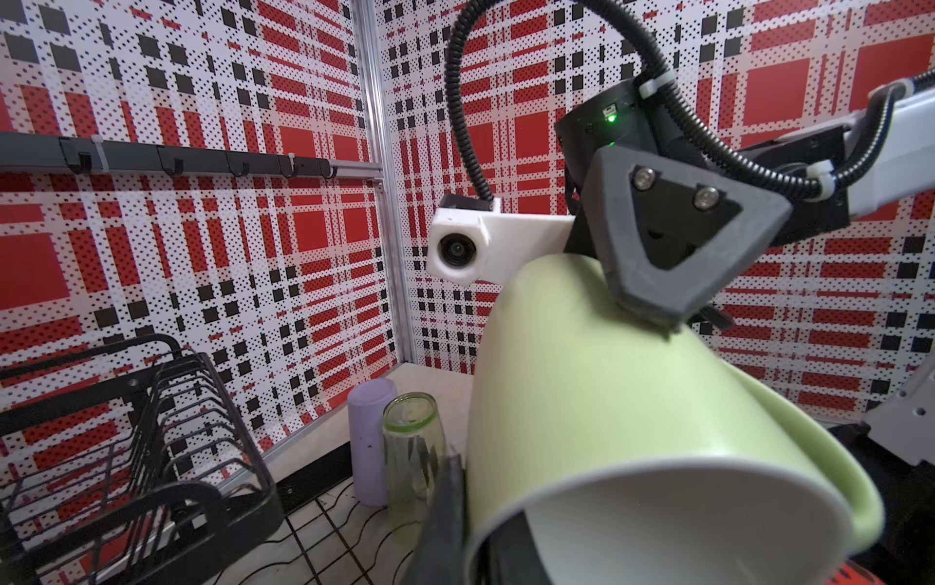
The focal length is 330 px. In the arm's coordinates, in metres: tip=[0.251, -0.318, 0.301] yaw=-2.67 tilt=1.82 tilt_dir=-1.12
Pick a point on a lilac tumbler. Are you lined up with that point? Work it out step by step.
Lilac tumbler: at (369, 445)
Where the gripper would land if lowered straight down: (473, 475)
Error right in the picture ≈ -0.145 m
Error up in the picture ≈ 0.279 m
Picture right, in the arm's axes = (cos(yaw), sin(yaw)) = (cos(-2.67), sin(-2.67)) = (-0.891, -0.454)
Picture up, in the arm's axes = (-sin(yaw), cos(yaw)) = (0.454, -0.891)
Move = error right × picture right + error up × picture up = -0.145 × (-0.891, -0.454) + 0.279 × (0.454, -0.891) = (0.256, -0.183) m
New position = tip + move = (0.251, -0.318) + (0.256, -0.183) = (0.507, -0.501) m
Length of the move = √(0.256² + (-0.183)²) = 0.315 m
Lined up (within 0.02 m)? 0.315 ≥ 0.02, so no
